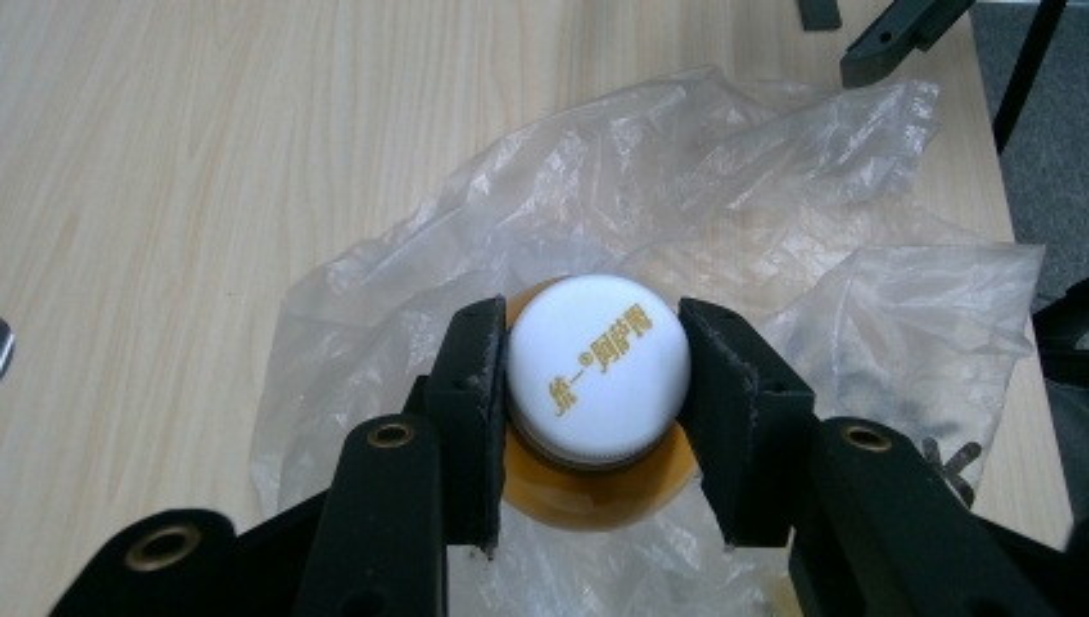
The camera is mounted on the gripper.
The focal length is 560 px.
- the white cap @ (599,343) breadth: 3.0 centimeters
